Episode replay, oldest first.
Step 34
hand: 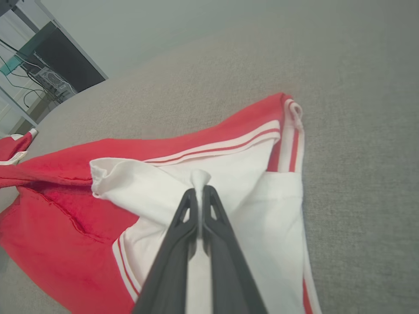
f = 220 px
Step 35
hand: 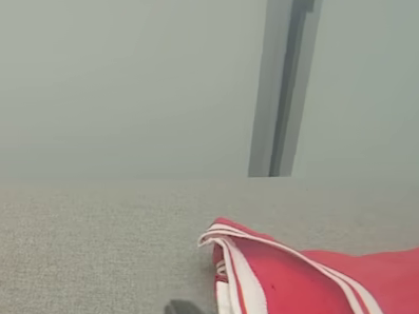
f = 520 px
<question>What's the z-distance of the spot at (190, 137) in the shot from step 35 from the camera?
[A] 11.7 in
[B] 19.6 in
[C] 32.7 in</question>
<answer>C</answer>
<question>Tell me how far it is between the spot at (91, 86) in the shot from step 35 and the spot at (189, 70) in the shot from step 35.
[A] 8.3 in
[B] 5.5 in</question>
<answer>B</answer>
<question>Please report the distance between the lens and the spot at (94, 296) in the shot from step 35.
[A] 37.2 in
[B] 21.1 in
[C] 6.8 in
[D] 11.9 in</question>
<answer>D</answer>
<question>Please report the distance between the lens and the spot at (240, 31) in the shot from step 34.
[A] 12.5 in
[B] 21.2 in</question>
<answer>A</answer>
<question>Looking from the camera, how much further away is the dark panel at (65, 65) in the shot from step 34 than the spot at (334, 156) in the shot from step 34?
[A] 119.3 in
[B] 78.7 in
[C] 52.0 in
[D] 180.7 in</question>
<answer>C</answer>
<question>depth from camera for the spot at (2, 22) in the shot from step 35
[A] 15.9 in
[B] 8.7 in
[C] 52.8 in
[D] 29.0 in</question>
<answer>D</answer>
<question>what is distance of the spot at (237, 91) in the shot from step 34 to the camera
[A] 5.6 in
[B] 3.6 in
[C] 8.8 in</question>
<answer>C</answer>
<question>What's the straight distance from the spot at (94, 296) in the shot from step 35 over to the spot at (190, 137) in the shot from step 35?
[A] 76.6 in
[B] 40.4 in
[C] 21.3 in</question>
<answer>C</answer>
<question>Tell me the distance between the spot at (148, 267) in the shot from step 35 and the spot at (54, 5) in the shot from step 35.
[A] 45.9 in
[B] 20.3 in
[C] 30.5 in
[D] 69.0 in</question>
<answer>B</answer>
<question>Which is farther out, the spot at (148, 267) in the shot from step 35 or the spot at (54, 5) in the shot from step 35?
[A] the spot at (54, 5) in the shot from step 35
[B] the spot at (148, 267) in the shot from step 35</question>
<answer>A</answer>
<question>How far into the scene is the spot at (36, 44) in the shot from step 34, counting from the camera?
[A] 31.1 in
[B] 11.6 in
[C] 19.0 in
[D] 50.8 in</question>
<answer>D</answer>
